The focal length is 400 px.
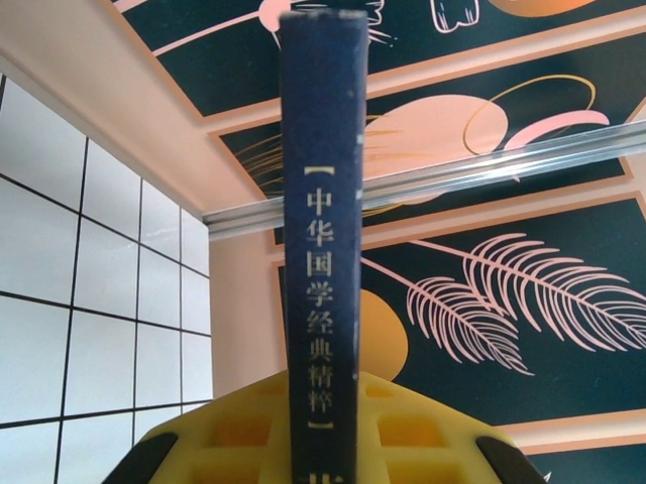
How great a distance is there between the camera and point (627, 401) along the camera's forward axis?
1.825 ft

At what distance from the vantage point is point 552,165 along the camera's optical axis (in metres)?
0.67

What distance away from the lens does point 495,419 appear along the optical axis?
0.59 metres

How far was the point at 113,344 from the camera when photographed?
0.43 meters

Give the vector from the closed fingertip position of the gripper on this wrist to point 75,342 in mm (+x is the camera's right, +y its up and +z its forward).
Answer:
(-239, -61, 288)

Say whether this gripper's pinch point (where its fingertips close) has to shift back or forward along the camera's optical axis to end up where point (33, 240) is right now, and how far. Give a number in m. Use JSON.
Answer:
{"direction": "forward", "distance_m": 0.264}

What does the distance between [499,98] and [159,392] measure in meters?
0.59

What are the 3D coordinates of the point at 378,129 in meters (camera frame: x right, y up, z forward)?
(0.083, 0.168, 0.582)

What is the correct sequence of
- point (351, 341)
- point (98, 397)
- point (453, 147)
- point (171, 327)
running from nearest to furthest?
point (351, 341), point (98, 397), point (171, 327), point (453, 147)

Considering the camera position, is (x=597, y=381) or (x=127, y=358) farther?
(x=597, y=381)

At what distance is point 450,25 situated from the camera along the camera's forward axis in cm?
42.3

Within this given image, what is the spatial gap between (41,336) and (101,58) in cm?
27.5

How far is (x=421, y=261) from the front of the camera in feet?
2.26

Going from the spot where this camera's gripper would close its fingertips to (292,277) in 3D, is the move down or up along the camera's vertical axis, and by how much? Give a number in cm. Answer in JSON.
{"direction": "up", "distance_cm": 3.0}

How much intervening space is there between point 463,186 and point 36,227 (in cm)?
62.4

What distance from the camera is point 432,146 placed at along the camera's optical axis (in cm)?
64.3

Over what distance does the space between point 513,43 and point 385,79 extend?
5.87 inches

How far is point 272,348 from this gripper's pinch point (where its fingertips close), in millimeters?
620

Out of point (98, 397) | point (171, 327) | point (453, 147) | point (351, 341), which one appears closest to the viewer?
point (351, 341)

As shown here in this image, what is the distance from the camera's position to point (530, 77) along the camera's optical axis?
511 mm

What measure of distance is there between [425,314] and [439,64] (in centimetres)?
38.1

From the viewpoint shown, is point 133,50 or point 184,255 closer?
point 133,50

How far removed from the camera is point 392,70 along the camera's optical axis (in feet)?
1.56

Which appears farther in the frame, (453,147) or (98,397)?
(453,147)

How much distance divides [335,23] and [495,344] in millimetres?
661

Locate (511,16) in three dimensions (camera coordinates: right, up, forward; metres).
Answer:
(0.203, 0.243, 0.421)

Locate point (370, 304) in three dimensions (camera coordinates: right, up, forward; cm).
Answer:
(8.5, -10.2, 68.6)
